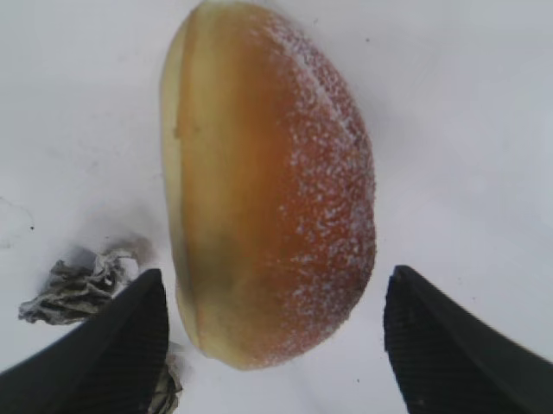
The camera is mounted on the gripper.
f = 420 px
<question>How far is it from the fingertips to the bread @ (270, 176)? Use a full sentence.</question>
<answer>Measured from the fingertips, the bread @ (270, 176) is 3.9 cm away.</answer>
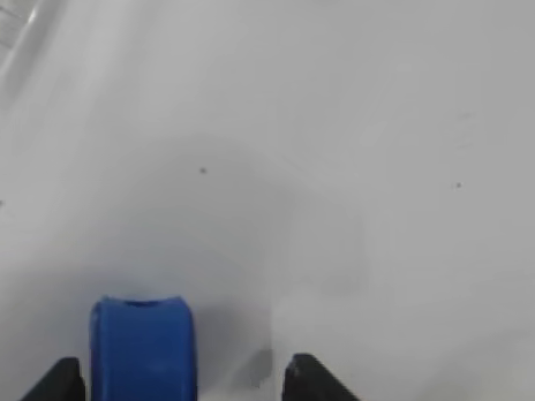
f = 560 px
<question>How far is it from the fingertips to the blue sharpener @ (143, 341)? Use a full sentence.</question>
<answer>Measured from the fingertips, the blue sharpener @ (143, 341) is 1.9 cm away.</answer>
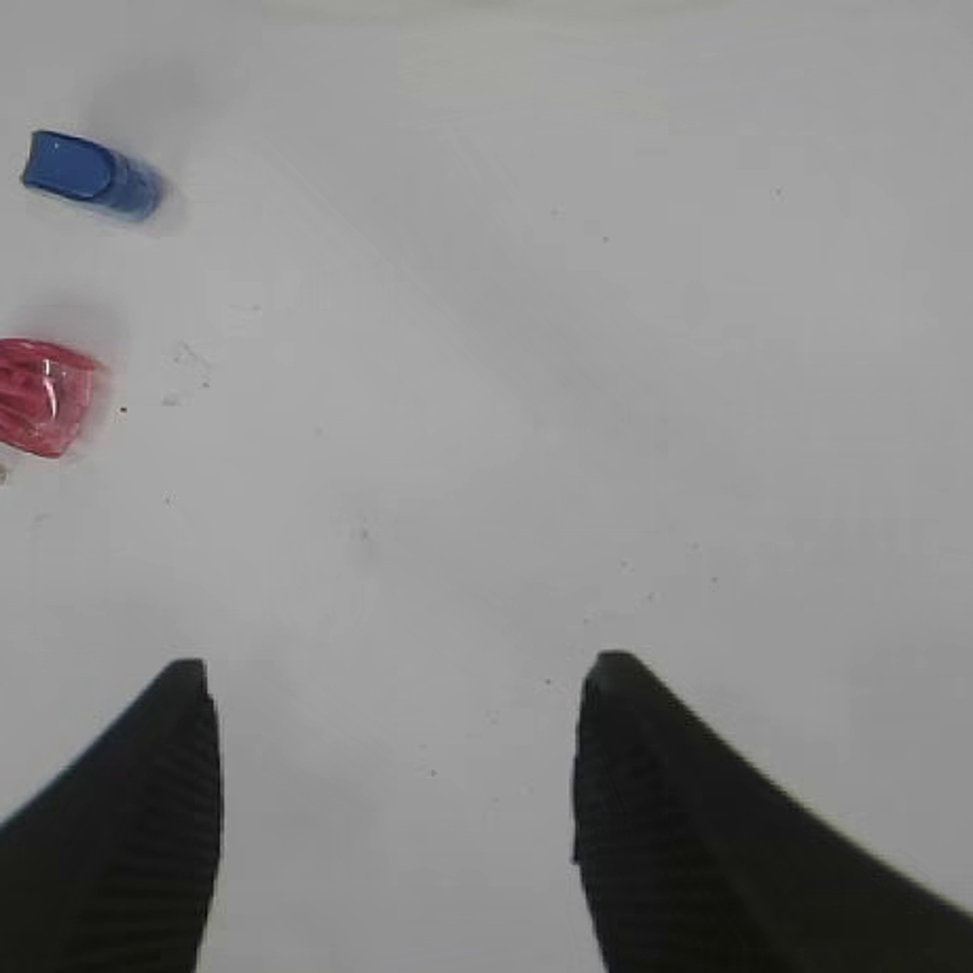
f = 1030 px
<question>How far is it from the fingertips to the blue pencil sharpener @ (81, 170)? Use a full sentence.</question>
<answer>Measured from the fingertips, the blue pencil sharpener @ (81, 170) is 25.6 cm away.</answer>
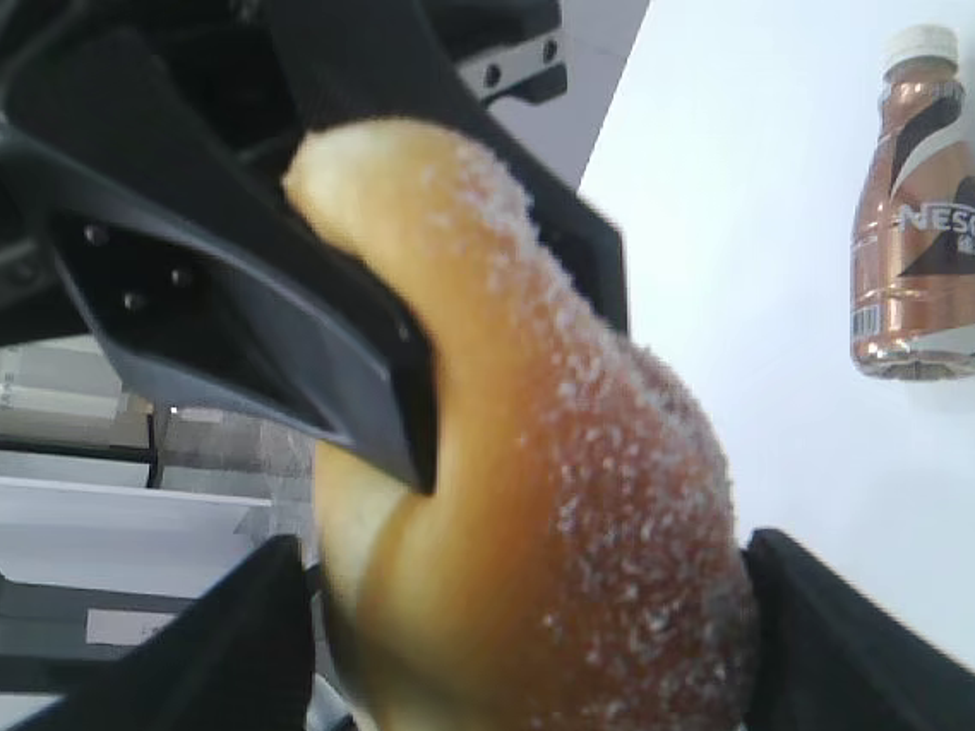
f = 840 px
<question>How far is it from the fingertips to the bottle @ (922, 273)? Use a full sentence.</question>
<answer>Measured from the fingertips, the bottle @ (922, 273) is 31.3 cm away.</answer>
